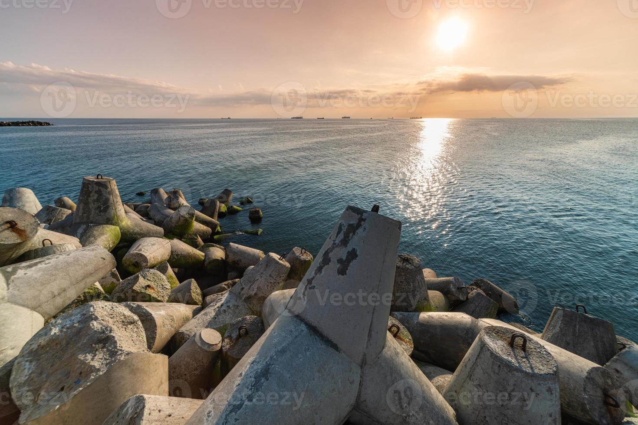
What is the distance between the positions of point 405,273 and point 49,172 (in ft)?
138

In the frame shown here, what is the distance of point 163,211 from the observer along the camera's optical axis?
649 inches

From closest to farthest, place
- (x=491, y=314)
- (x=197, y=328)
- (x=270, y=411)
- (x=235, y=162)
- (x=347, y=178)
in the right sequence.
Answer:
(x=270, y=411), (x=197, y=328), (x=491, y=314), (x=347, y=178), (x=235, y=162)

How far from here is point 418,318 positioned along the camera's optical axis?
6.49m

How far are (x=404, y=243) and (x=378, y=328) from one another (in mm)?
12943

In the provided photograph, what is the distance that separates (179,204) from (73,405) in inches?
637

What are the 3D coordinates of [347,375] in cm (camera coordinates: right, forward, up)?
(35, 325, -199)

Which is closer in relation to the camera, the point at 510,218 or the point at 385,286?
the point at 385,286

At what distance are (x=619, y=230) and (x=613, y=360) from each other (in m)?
17.8

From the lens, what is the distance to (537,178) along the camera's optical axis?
1203 inches

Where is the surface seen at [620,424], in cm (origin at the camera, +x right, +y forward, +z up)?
(439, 386, -308)

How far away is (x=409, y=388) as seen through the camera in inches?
136

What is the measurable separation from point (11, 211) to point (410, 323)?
932cm

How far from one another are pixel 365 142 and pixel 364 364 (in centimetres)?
6937

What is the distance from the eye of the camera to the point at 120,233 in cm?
1063

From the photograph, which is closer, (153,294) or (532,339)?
(532,339)

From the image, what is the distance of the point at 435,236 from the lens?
1670 centimetres

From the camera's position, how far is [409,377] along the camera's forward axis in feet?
11.7

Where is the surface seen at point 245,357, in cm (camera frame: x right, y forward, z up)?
(-92, 332, -181)

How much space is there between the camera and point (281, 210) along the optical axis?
21.2m

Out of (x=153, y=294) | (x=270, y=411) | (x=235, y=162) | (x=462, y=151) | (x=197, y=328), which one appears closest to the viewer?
(x=270, y=411)

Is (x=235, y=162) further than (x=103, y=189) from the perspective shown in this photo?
Yes

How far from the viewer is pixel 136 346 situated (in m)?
3.55
